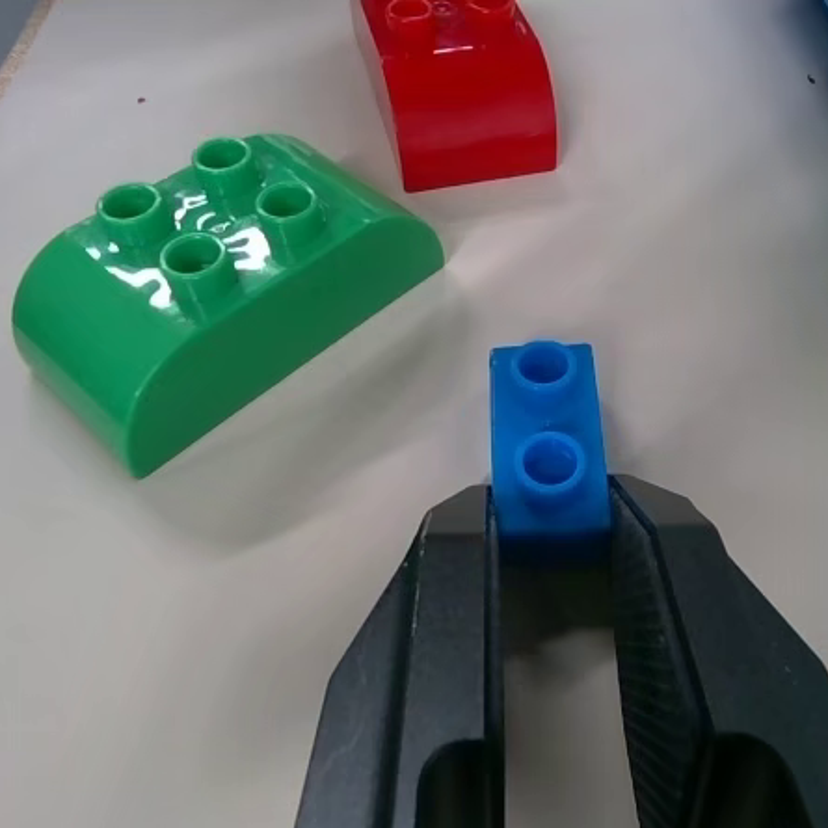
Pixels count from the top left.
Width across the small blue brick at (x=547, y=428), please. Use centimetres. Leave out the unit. 1.4
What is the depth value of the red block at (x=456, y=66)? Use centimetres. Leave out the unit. 13.1
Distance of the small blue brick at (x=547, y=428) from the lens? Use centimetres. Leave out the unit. 9.6
